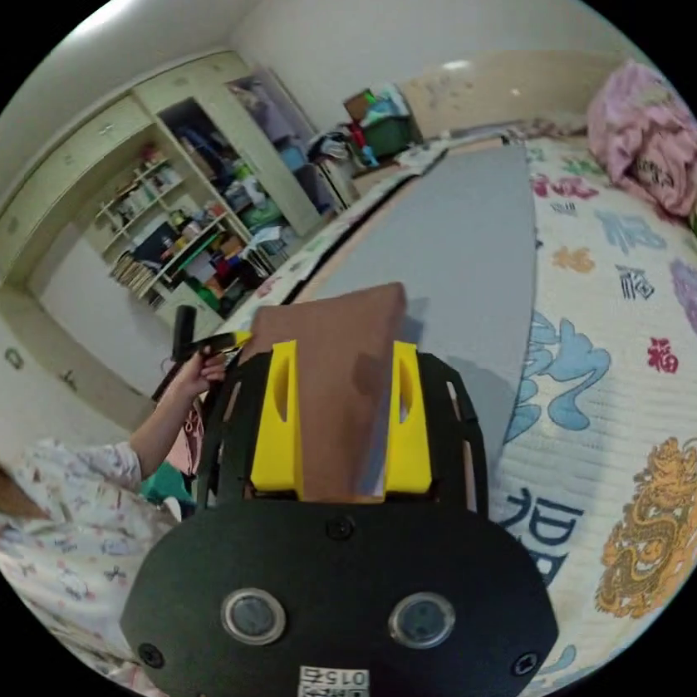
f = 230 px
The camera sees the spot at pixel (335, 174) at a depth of 2.231 m.
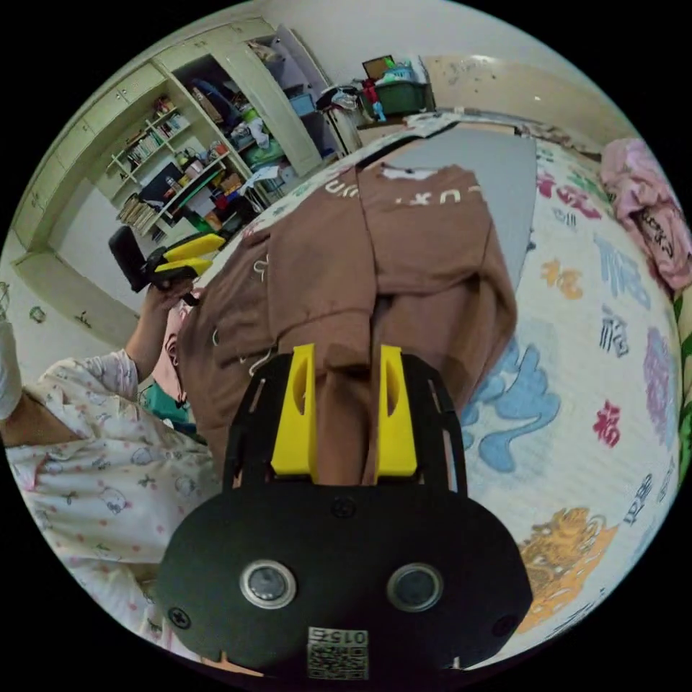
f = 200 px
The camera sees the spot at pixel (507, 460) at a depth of 0.159 m.
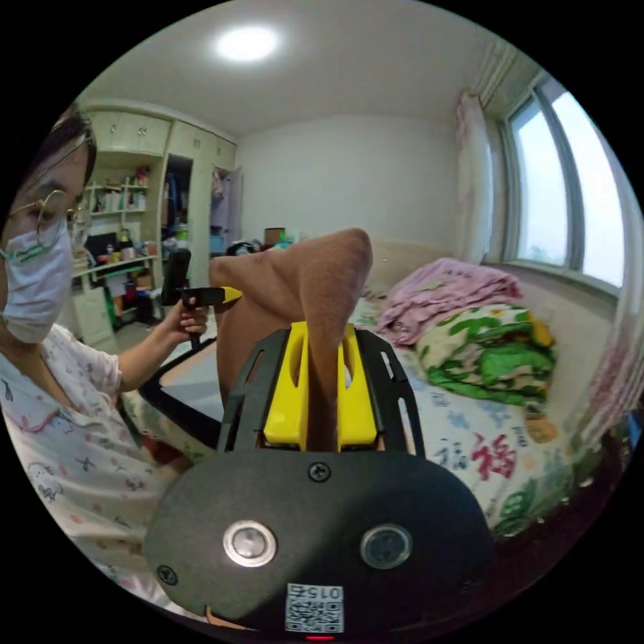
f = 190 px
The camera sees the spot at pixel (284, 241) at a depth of 2.799 m.
